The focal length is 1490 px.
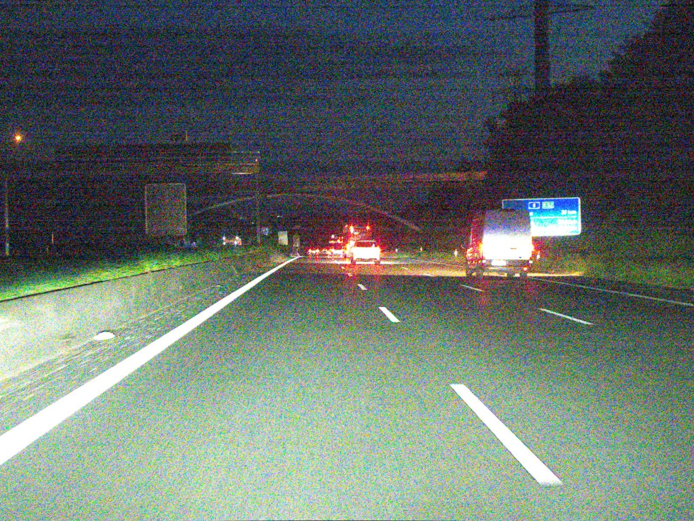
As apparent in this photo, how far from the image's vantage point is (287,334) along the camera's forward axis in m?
23.4

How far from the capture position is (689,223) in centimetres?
6979

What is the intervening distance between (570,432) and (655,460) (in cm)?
155

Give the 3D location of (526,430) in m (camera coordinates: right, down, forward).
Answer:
(1.43, 1.35, 11.88)

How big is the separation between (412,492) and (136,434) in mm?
3310

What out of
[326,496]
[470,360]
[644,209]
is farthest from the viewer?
[644,209]

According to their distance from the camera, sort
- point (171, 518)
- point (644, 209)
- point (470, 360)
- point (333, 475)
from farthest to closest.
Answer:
point (644, 209) → point (470, 360) → point (333, 475) → point (171, 518)

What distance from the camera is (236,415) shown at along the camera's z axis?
12.7 meters

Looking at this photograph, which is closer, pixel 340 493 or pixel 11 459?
pixel 340 493

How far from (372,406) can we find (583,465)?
3.61 m

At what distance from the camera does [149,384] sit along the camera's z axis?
15279mm

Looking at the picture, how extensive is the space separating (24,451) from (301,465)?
2.04 metres

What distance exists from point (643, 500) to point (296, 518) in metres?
2.14

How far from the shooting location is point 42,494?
8.71 meters

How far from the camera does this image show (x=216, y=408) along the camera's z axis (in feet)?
43.5

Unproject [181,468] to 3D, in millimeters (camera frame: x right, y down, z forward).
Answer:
(-1085, 1353, 9748)

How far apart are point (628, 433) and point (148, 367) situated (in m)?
7.13

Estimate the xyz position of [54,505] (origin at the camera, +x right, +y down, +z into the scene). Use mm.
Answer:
(-1670, 1382, 8451)

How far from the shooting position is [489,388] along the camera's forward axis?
15.2 meters

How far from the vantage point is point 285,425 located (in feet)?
39.6

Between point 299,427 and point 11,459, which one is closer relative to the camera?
point 11,459

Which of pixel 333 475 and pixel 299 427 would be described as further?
pixel 299 427

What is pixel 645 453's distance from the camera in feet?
35.5
